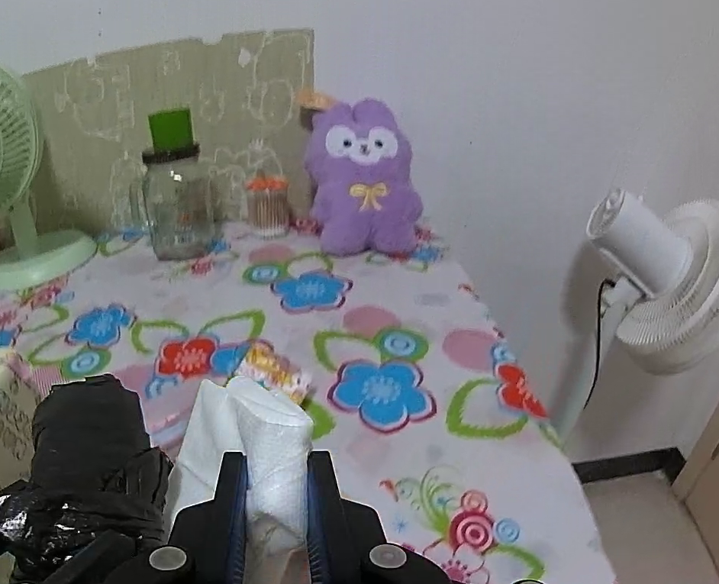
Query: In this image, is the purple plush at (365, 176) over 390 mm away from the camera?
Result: yes
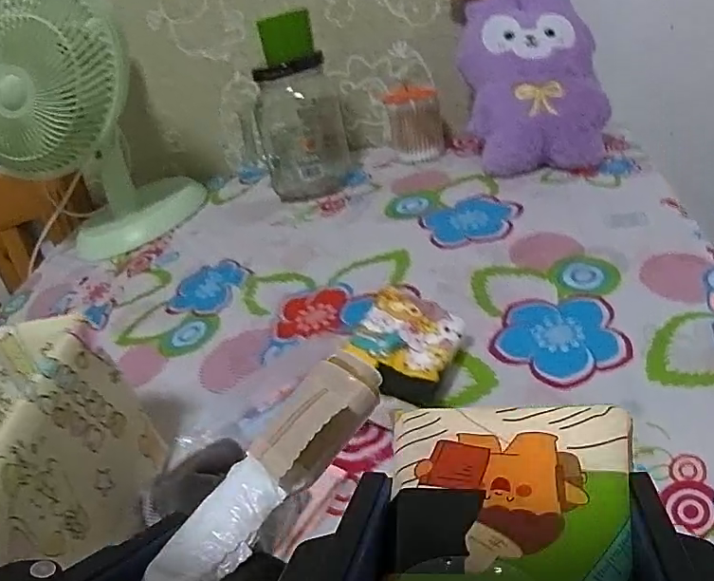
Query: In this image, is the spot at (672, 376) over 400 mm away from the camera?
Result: no
